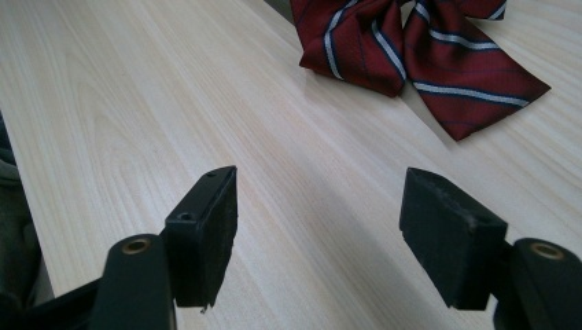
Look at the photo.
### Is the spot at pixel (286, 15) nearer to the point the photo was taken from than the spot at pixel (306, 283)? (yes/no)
no

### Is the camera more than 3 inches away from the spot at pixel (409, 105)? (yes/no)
yes

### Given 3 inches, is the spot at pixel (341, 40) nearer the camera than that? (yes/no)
no

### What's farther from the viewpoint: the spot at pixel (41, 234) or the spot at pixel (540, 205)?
the spot at pixel (41, 234)

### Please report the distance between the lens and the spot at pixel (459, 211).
2.8 inches

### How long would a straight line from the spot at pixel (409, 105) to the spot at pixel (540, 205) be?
3.4 inches

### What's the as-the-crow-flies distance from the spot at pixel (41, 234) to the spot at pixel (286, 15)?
9.1 inches

